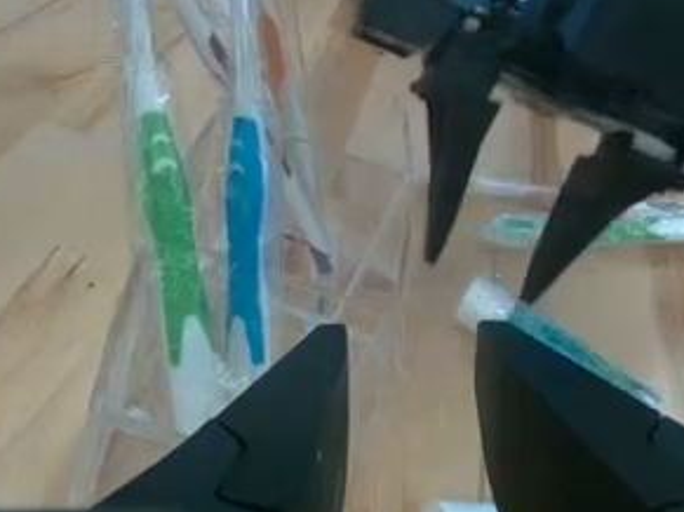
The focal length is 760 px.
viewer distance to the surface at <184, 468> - 0.066 m
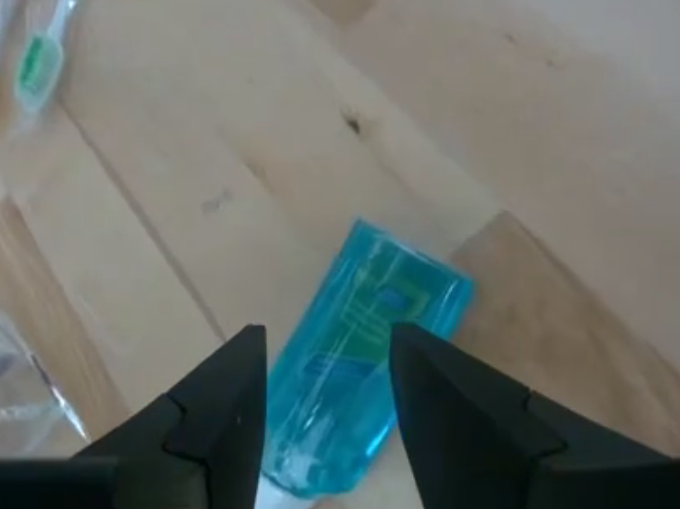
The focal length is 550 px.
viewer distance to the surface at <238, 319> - 0.177 m
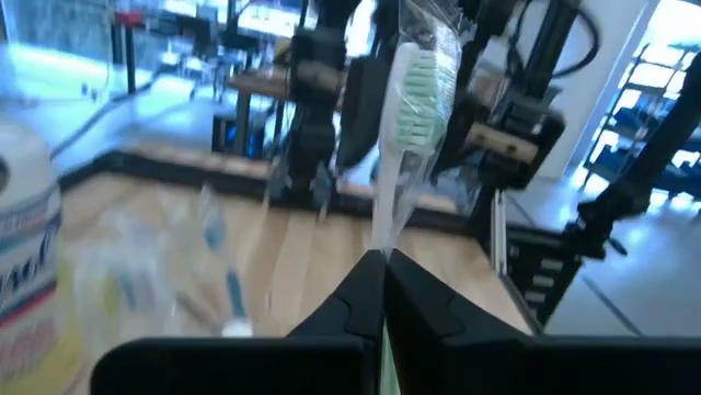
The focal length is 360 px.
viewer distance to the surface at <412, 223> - 0.706 m
